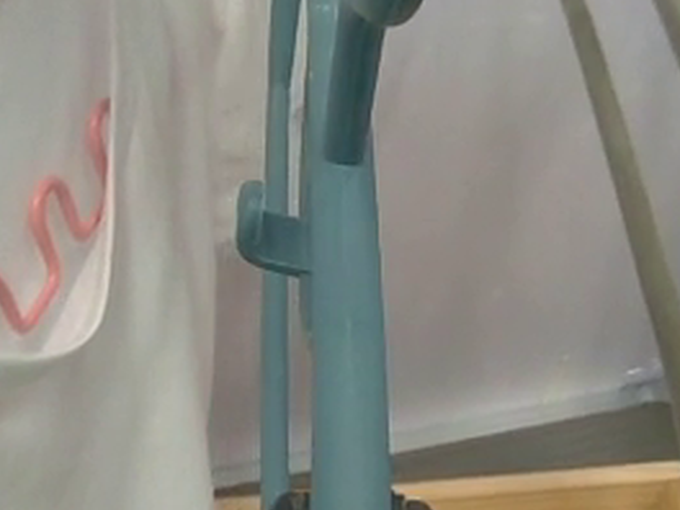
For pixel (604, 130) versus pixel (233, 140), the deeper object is pixel (233, 140).
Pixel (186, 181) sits 42 cm from the camera.
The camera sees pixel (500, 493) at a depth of 68 cm.
